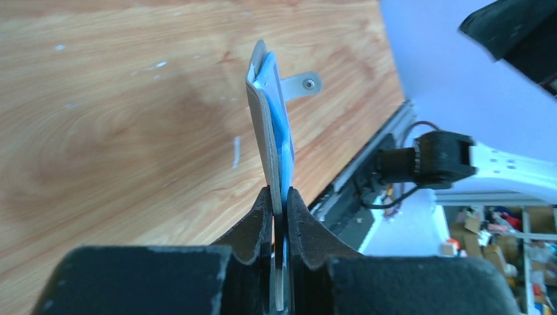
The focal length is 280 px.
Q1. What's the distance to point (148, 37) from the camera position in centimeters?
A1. 23.6 cm

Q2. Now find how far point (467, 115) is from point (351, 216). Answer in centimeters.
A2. 46.3 cm

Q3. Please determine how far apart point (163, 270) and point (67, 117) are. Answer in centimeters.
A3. 20.9 cm

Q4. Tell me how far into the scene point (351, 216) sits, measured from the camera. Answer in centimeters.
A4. 44.6 cm

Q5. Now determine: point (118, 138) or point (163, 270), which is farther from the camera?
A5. point (118, 138)

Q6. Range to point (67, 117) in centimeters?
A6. 18.9 cm

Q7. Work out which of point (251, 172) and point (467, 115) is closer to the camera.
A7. point (251, 172)

